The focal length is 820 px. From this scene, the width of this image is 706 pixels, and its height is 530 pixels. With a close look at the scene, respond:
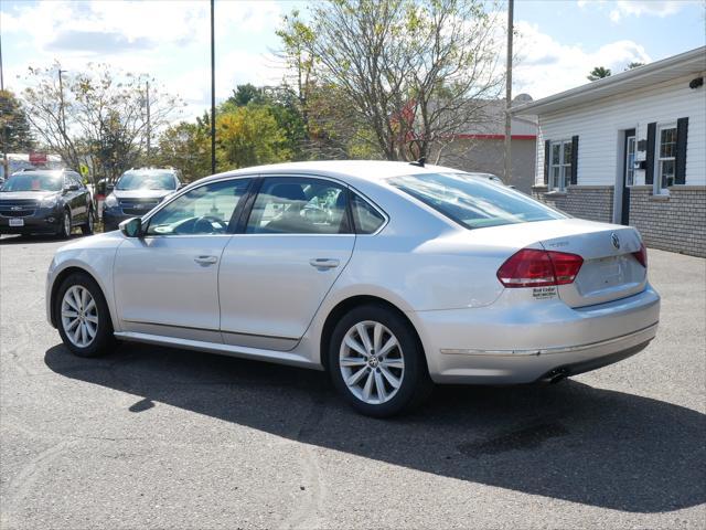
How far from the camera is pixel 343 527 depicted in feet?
11.4

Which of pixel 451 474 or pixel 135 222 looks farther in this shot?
pixel 135 222

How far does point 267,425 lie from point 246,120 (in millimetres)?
46437

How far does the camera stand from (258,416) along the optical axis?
509 centimetres

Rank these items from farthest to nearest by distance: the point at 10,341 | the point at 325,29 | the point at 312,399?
1. the point at 325,29
2. the point at 10,341
3. the point at 312,399

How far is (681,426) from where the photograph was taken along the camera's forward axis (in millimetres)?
4766

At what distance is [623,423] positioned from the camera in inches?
191

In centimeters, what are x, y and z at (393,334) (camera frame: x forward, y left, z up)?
(482, -24, -41)

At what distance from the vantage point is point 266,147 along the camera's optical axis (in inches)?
1983

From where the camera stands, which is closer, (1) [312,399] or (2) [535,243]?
(2) [535,243]

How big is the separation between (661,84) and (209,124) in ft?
143

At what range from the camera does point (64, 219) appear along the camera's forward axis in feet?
63.3

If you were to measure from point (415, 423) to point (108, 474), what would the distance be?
1.80 m

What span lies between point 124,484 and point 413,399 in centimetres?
172

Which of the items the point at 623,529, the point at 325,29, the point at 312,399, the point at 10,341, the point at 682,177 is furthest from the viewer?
the point at 325,29

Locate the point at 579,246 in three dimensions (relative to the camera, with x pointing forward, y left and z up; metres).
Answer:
(4.60, -1.28, 0.10)

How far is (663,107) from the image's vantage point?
17188 millimetres

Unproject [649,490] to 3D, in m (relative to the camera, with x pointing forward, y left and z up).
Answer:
(3.82, -1.39, -1.06)

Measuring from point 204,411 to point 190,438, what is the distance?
57cm

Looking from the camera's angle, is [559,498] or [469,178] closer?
[559,498]

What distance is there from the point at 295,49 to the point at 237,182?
18.8m

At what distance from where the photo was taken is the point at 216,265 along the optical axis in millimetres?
5680

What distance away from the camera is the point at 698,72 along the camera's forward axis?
1564cm
